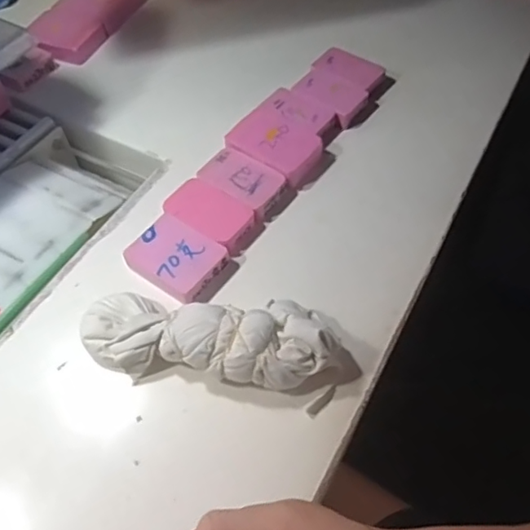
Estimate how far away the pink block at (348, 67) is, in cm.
56.8
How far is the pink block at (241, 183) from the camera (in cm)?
47.7
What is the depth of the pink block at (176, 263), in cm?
43.2
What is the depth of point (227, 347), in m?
0.354
